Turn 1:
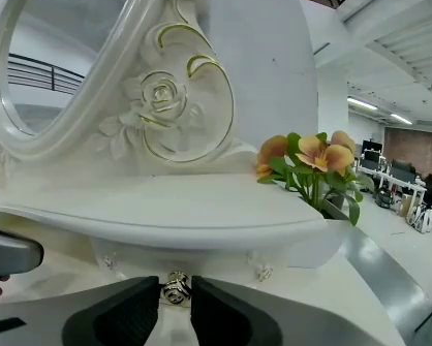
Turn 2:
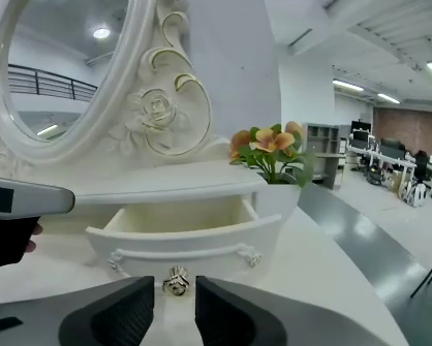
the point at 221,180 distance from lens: 0.170 metres
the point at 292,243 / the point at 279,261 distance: 0.041 metres
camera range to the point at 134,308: 0.058 metres
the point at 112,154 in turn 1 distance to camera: 0.191 metres
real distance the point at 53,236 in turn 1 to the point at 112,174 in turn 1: 0.168 metres
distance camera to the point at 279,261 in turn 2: 0.165 metres
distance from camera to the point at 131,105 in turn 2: 0.237 metres
